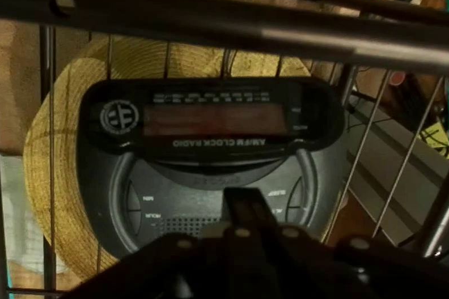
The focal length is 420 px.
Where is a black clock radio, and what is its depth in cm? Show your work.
Pixel: (182, 137)
Endpoints: (78, 171), (345, 153)
Size in pixels = sqrt((345 - 78)^2 + (171 - 153)^2) = 268 px
Real size ≈ 13.3 cm
Depth = focal length * real size / size in pixels = 420 * 13.3 / 268 = 20.8 cm
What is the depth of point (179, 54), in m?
0.371
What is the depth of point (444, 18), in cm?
28.5
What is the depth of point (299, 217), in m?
0.212
